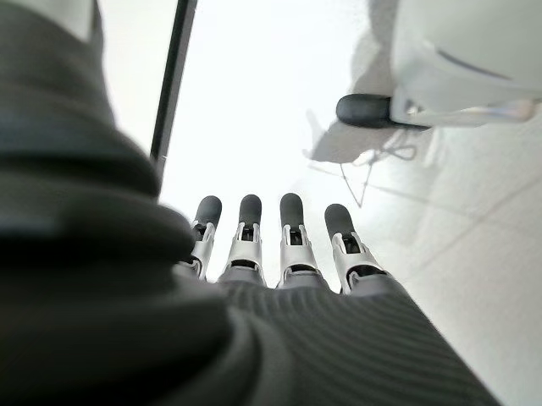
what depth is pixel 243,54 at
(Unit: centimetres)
From the lens, pixel 243,54 is about 55.9 centimetres away.
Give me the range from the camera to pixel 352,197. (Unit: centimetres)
From the lens, pixel 352,197 is about 52.8 centimetres away.
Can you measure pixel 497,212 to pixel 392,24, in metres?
A straight line from pixel 497,212 to pixel 392,24 would be 0.383 metres long.
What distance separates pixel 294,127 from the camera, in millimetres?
Pixel 294,127 has a depth from the camera of 549 millimetres.
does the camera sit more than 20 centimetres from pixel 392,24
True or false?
True.
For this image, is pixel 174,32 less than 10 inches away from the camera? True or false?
False.
